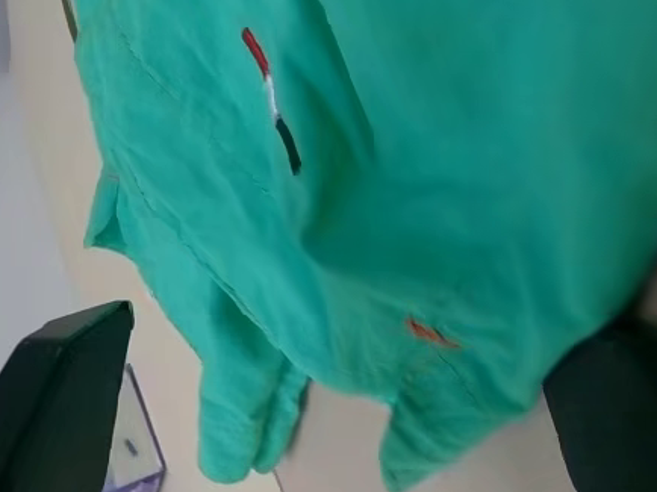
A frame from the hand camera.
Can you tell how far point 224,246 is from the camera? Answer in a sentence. Point 224,246 is at a depth of 0.14 m.
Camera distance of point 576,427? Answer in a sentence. Seen from the camera, point 576,427 lies at a depth of 0.08 m.
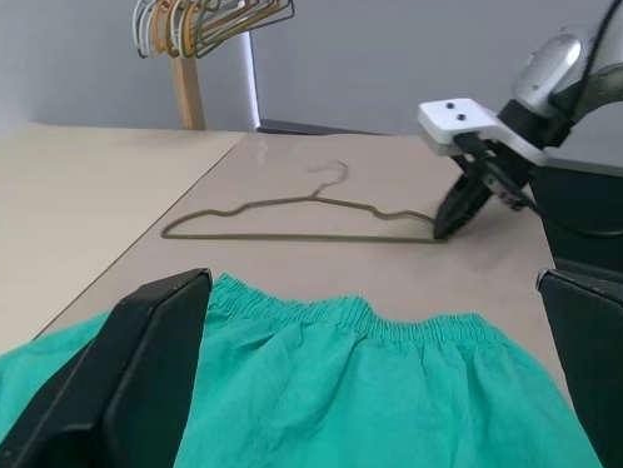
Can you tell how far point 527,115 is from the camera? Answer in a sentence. Point 527,115 is at a depth of 0.38 m.
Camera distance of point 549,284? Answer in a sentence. Seen from the camera, point 549,284 lies at a depth of 0.10 m.
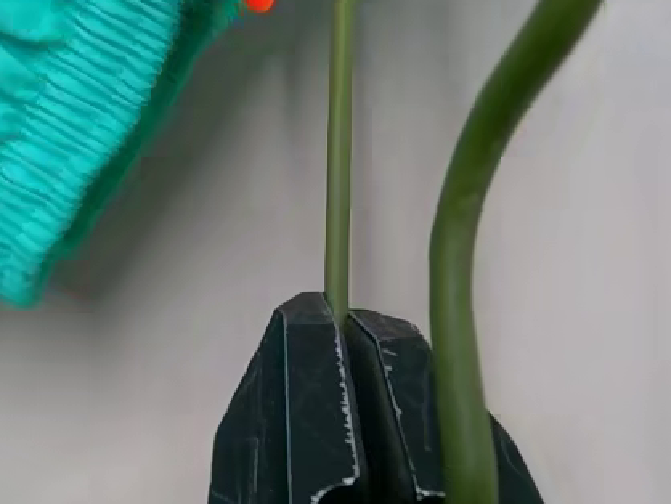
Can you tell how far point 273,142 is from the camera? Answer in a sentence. Point 273,142 is at a depth of 0.18 m.
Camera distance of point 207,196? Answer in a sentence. Seen from the camera, point 207,196 lies at a depth of 0.17 m.
